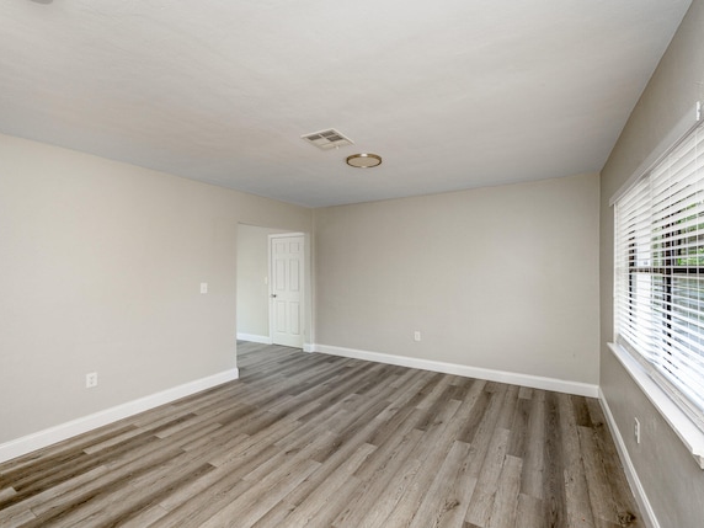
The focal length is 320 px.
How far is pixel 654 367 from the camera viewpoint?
1.75 metres

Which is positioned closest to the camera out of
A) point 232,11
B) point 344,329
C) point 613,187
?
point 232,11

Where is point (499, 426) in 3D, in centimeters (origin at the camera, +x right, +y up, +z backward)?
(133, -146, -285)

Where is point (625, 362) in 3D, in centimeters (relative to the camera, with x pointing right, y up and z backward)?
(190, -68, -215)

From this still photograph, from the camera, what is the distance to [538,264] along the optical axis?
3.71 meters

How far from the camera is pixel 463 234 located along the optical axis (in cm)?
418

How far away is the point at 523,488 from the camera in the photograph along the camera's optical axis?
205 cm

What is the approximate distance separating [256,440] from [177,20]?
2.83 metres

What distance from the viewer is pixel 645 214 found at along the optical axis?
1.93 m

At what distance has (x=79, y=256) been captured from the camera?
2959mm

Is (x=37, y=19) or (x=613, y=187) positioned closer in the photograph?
(x=37, y=19)

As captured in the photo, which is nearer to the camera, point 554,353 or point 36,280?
point 36,280

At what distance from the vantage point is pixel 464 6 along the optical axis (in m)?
1.24

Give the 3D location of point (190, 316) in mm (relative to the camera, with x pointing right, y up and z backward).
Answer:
(-1829, -602, -3797)

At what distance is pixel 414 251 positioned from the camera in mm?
4572

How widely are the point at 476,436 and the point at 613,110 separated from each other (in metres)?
2.63

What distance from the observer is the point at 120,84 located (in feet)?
6.06

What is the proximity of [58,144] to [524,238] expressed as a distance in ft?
15.2

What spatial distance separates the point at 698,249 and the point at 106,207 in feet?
13.7

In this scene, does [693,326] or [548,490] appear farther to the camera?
[548,490]

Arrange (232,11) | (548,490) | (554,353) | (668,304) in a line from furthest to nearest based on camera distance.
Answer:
(554,353) → (548,490) → (668,304) → (232,11)

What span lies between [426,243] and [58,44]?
3.83 m

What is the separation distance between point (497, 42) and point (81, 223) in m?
3.46
